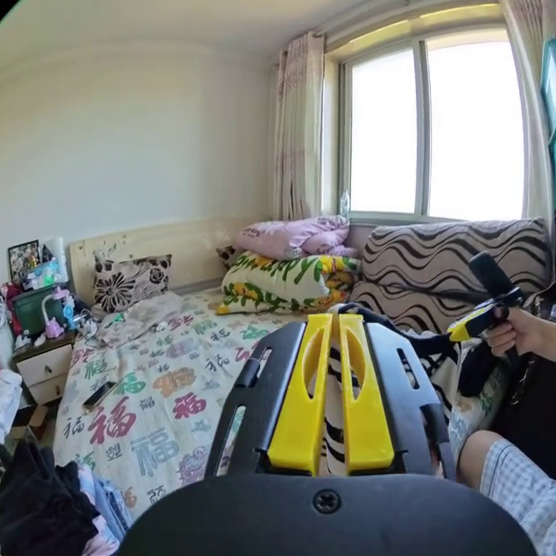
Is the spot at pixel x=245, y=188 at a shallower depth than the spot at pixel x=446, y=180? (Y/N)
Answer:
N.
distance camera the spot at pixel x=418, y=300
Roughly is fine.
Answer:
The spot at pixel x=418, y=300 sits about 1.3 metres away.
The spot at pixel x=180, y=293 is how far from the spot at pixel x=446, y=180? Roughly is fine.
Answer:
Around 2.6 metres, point to point.
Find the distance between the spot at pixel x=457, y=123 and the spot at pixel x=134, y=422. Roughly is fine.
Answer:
roughly 2.7 metres
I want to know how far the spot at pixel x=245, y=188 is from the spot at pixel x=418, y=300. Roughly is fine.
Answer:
2.3 metres
